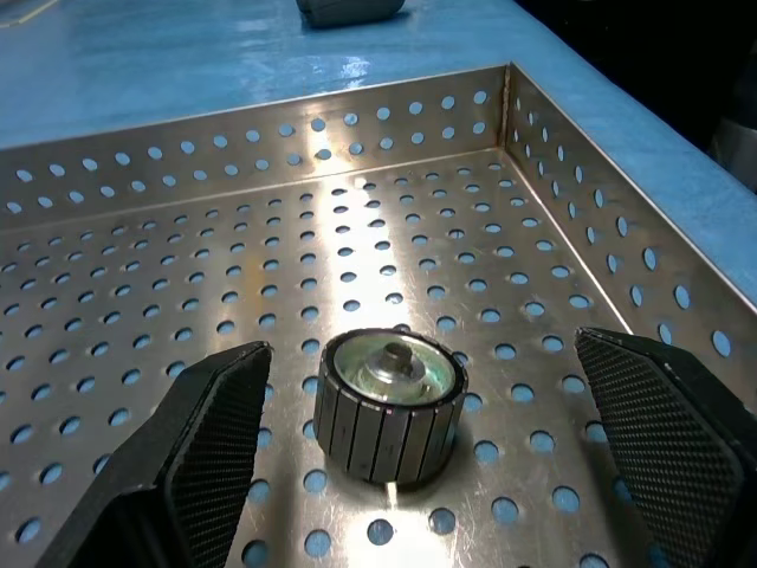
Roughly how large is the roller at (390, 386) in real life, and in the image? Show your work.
True span ≈ 4.0 cm
Edges: (371, 484), (402, 331)
Span in the image = √((402 - 371)² + (484 - 331)²) = 156 px
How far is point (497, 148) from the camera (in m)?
0.233
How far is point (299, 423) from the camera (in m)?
0.137
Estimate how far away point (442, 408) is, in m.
0.107
